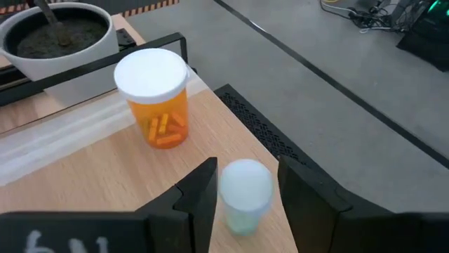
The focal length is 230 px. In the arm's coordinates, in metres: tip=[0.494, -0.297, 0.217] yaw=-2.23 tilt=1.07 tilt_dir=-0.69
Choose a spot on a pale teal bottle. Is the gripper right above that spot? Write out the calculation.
Pale teal bottle: at (245, 190)
Going straight down, the gripper lands at: (238, 213)
Error right in the image: about -0.004 m
Error up in the image: about -0.017 m (measured parallel to the ground, though from here the point appears above the landing spot)
Image right, in the arm's axes = (cos(yaw), sin(yaw)) = (cos(-2.23), sin(-2.23)) = (-0.612, -0.790)
Image up, in the arm's axes = (-sin(yaw), cos(yaw)) = (0.790, -0.612)
Move = error right * image right + error up * image up = -0.004 * (-0.612, -0.790) + (-0.017) * (0.790, -0.612) = (-0.011, 0.014) m
Goal = tip + move = (0.494, -0.297) + (-0.011, 0.014) = (0.483, -0.283) m
Distance to move = sqrt((-0.011)^2 + 0.014^2) = 0.018 m
Lined up (within 0.02 m)? 0.018 < 0.02, so yes
